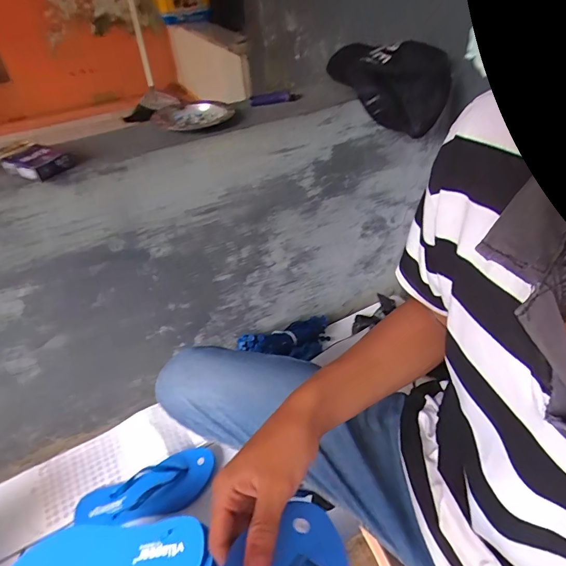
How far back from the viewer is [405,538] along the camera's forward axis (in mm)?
418

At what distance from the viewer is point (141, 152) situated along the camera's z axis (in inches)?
20.23

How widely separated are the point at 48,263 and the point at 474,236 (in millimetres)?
527

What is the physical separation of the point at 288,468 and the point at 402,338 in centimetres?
18.7

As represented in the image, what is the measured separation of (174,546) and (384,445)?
0.969ft

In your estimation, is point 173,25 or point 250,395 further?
point 173,25

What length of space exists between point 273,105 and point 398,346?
42.8 centimetres

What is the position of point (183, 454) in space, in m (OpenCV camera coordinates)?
(-0.183, 0.314, 0.705)

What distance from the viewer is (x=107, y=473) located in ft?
2.335

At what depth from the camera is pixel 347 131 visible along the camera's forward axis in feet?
2.106

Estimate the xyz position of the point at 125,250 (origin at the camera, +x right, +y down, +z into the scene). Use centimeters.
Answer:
(-23.6, -4.9, 57.7)

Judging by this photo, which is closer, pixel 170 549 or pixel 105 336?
pixel 170 549

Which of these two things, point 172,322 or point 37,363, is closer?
point 37,363

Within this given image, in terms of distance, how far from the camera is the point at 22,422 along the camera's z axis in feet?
2.157

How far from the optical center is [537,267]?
17.7 cm

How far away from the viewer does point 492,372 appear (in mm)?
265

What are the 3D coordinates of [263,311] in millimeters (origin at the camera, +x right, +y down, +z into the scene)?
(-41, 59, 807)

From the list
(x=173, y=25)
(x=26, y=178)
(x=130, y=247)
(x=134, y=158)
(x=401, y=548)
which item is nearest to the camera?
(x=401, y=548)

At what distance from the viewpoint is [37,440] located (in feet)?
2.276

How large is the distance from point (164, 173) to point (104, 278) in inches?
7.29

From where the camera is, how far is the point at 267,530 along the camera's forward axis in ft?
0.898

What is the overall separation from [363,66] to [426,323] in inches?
17.71

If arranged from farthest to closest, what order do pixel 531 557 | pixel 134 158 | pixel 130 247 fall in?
1. pixel 130 247
2. pixel 134 158
3. pixel 531 557
